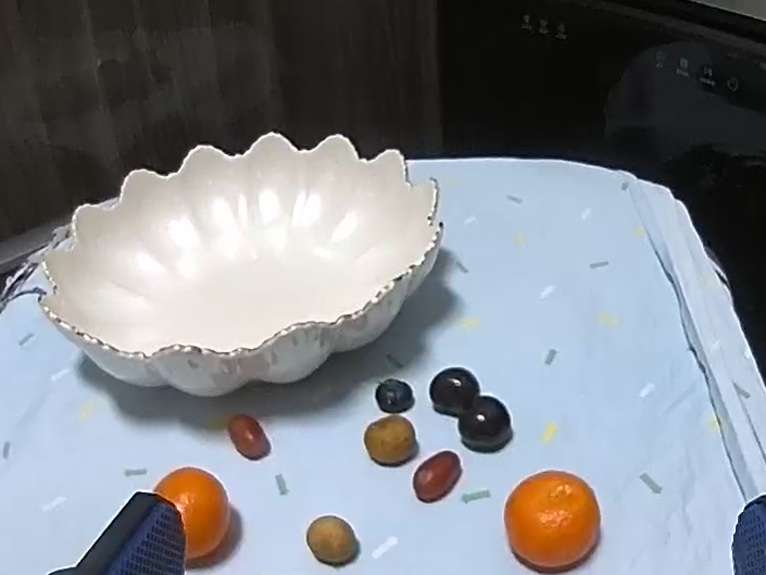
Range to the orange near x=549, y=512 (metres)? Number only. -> 0.284
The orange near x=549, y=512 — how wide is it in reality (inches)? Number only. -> 1.7
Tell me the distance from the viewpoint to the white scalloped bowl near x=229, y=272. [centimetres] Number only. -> 49.8
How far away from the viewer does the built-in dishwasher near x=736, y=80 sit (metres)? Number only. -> 0.529
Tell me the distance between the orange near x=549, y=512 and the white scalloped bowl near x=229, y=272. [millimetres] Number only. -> 326
